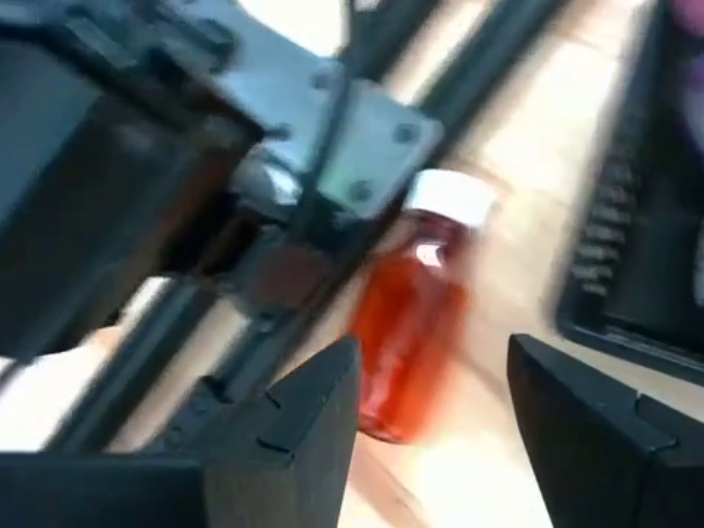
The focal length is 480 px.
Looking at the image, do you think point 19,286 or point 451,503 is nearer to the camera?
point 19,286

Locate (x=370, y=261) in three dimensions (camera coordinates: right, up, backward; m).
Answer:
(0.009, 0.001, -0.220)

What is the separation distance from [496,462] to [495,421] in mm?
16

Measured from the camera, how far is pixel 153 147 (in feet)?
0.30

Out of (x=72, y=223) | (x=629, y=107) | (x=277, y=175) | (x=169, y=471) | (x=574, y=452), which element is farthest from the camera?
(x=277, y=175)

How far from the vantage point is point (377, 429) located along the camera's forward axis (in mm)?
173

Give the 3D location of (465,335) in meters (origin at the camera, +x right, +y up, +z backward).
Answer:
(0.048, -0.030, -0.196)

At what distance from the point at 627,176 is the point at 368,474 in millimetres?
156

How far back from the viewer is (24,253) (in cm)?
9.0

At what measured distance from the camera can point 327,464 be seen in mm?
76

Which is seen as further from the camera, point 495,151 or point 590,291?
point 495,151

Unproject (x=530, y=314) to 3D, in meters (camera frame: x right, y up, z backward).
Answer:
(0.072, -0.020, -0.186)

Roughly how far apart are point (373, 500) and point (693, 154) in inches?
7.37

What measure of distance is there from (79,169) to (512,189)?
163 millimetres

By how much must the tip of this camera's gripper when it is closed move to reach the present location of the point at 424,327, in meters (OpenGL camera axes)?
(0.008, -0.004, -0.072)

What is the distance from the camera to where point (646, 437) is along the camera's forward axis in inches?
2.25

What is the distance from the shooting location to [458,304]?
18.9 centimetres

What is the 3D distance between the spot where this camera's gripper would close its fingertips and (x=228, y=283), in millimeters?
84

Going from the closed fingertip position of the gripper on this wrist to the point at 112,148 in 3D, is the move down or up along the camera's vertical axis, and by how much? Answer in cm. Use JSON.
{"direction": "up", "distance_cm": 4.1}

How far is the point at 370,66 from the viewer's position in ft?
0.74

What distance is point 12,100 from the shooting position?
71 millimetres

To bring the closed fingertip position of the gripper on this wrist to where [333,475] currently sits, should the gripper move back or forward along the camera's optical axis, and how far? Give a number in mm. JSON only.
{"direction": "back", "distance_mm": 27}

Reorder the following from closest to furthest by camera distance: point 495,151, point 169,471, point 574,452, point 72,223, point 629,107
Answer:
point 169,471 → point 574,452 → point 72,223 → point 629,107 → point 495,151

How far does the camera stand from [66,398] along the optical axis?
0.948 ft

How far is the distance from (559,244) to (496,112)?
0.07 m

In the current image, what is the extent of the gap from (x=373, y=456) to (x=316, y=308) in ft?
0.23

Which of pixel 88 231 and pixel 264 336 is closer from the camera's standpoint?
pixel 88 231
